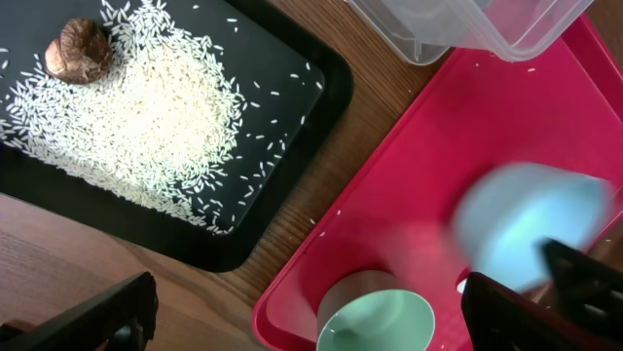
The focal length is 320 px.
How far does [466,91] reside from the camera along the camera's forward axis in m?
0.276

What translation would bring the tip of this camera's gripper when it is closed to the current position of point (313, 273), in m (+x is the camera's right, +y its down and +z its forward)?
(0.003, 0.062, 0.217)

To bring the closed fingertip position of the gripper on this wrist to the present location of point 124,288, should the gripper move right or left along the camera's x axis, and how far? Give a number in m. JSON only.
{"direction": "left", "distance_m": 0.047}

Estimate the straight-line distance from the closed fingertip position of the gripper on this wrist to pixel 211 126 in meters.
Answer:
0.175

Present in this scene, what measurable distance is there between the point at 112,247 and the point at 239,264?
0.113 m

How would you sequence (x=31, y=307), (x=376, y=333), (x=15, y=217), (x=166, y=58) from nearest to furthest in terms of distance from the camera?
1. (x=166, y=58)
2. (x=15, y=217)
3. (x=31, y=307)
4. (x=376, y=333)

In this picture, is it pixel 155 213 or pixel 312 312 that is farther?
pixel 312 312

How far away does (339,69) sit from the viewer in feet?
0.778

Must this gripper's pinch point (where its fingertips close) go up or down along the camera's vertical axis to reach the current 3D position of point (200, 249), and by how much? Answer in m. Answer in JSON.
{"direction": "down", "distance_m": 0.026}

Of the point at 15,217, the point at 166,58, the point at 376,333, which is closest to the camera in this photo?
the point at 166,58

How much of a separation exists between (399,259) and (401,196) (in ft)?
0.242

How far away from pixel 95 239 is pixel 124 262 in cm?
3.0

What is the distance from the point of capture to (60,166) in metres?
0.231

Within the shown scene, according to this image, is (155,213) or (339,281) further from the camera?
(339,281)

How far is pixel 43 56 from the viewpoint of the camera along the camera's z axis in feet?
0.673

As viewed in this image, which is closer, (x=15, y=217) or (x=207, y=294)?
(x=15, y=217)

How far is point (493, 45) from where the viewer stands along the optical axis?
16.1cm

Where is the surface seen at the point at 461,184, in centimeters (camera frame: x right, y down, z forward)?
(14.8, 0.8, 31.2)

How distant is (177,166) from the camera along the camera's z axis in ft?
0.812

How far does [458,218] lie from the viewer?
0.325 meters

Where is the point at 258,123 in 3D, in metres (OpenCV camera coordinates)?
(-0.042, -0.042, 0.250)

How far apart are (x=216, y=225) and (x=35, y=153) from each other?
13.9cm

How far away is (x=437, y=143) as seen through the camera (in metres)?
0.289

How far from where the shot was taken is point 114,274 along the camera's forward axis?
27.2cm

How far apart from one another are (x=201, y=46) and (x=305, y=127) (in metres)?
0.096

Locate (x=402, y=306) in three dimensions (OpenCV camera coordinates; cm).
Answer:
(9.7, 14.0, 34.0)

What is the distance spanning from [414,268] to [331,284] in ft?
0.302
